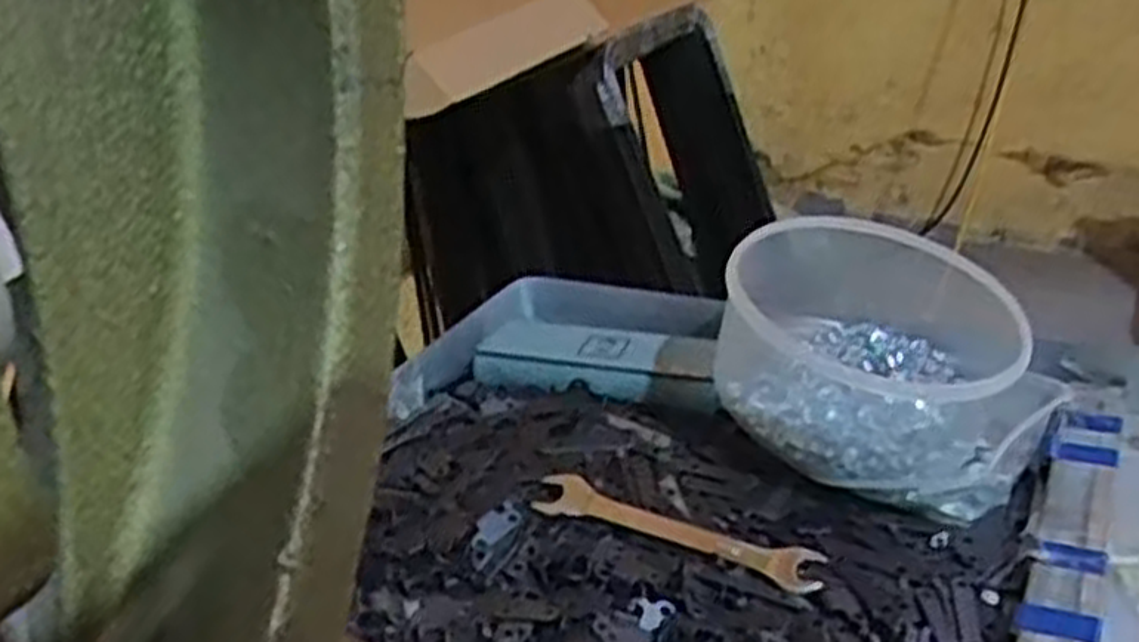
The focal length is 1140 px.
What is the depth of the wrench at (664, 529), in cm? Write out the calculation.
Edge pixels: (536, 501), (820, 590)
True span parallel to the image plane ≈ 14.2 cm
Span in the image = √((820 − 536)² + (590 − 501)²) = 298 px
Distance from the camera = focal length × true span ÷ span in the image = 1140 × 14.2 ÷ 298 = 54.3 cm
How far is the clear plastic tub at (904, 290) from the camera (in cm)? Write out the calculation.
Edge pixels: (724, 285), (1072, 398)
True span parallel to the image plane ≈ 19.3 cm
Span in the image = √((1072 − 724)² + (398 − 285)²) = 366 px
Distance from the camera = focal length × true span ÷ span in the image = 1140 × 19.3 ÷ 366 = 60.1 cm
